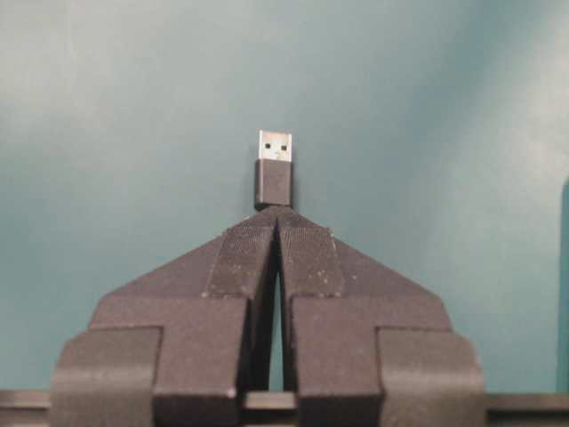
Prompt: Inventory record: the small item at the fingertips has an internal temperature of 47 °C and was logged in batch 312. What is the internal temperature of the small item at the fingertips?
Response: 47 °C

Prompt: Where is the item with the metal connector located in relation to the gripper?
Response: It is directly in front of the tips of the gripper's fingers.

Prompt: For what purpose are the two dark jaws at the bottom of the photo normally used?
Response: Gripping and holding objects

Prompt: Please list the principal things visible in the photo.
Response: A USB device, gripper fingers and a blue-green surface

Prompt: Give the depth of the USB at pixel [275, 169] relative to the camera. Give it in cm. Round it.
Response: 18 cm

